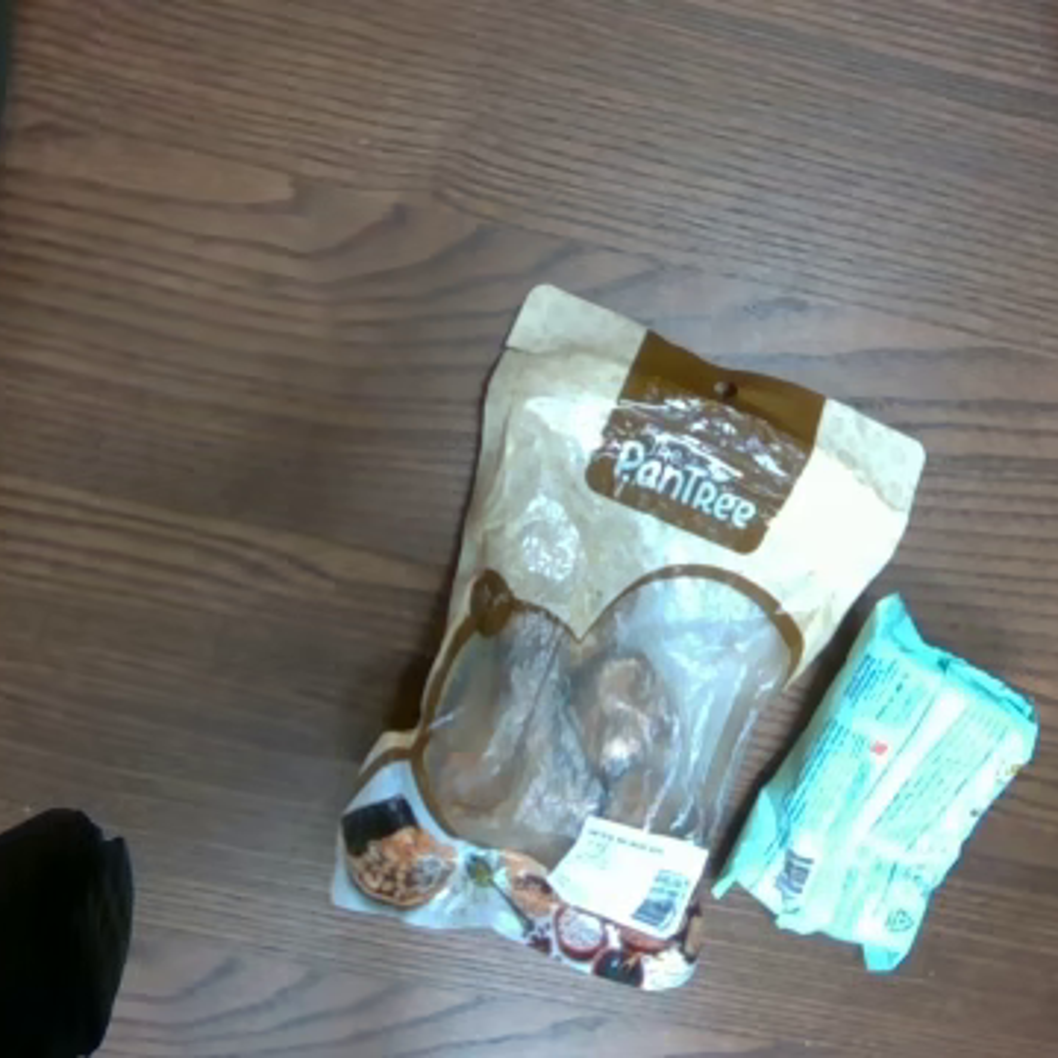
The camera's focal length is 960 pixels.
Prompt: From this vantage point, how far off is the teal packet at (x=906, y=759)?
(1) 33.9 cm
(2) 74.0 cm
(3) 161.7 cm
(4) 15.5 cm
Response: 1

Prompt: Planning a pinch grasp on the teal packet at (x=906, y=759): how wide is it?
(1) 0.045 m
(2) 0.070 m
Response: 2

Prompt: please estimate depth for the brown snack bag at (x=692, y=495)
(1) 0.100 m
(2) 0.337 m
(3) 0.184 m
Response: 2

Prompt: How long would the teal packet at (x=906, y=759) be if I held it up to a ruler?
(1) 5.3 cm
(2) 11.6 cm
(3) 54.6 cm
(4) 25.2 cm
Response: 2

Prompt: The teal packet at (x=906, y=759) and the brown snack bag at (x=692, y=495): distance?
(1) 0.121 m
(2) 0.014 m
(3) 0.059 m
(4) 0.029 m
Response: 1

